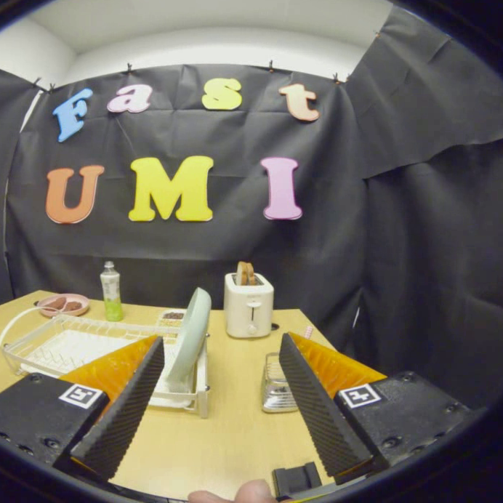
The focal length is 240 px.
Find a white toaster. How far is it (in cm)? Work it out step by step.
Location: (249, 298)
Edges: (224, 305), (272, 305)
Size in pixels = 272 - 224 = 48 px
Physical size ~ 12.8 cm
Depth = focal length * physical size / size in pixels = 240 * 12.8 / 48 = 64.0 cm
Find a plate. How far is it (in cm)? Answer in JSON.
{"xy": [55, 300], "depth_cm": 68.4}
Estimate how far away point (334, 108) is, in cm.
88.8
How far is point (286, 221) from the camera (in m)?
0.94
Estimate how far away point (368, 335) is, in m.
0.83
